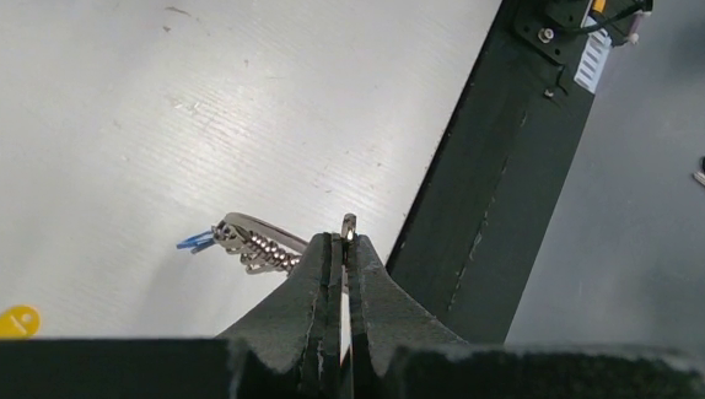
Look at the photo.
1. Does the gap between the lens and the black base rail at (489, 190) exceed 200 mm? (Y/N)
Y
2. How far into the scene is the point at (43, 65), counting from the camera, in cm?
I'd say 35 cm.
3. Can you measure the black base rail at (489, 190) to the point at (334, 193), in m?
Roughly 0.14 m in a straight line.
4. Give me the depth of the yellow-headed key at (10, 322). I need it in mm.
Looks like 338 mm.
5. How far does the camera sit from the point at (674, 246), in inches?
Looks like 22 in.
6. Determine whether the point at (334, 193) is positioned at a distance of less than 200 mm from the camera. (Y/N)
N
